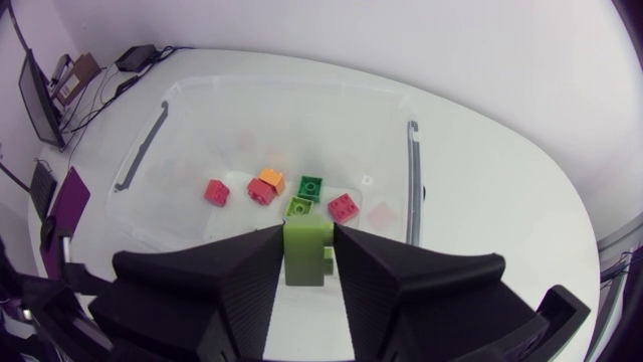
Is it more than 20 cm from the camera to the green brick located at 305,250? no
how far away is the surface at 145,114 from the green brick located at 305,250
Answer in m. 0.625
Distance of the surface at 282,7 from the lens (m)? 0.421
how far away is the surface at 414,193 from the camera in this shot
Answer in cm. 16.1
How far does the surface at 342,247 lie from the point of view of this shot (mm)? 87
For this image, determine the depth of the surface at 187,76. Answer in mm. 544
